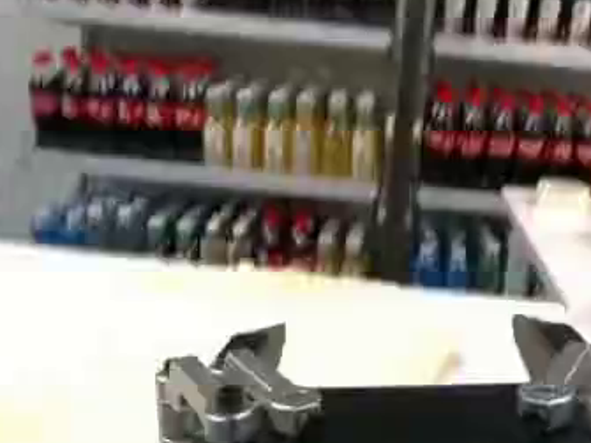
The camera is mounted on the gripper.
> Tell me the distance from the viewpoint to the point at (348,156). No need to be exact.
1.4m
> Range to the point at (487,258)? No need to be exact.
1.4m
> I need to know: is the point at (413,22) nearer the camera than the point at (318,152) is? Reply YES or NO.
YES
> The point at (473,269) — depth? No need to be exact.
1.4m
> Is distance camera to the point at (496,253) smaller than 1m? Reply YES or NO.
NO
